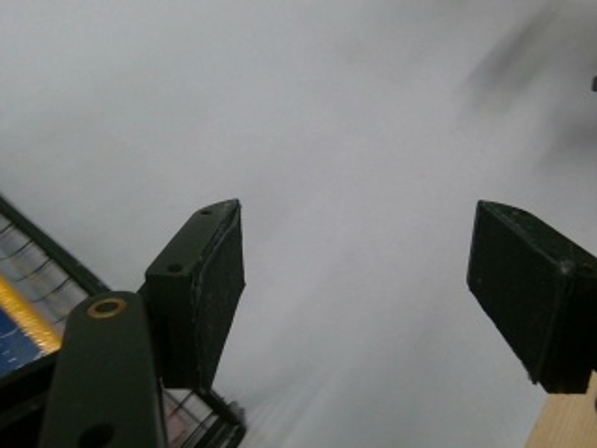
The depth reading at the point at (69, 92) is 23.0 centimeters.
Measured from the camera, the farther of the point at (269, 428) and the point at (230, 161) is the point at (230, 161).
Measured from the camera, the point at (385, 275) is 22.0 centimeters away.
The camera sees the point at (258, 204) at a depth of 22.4 centimeters.
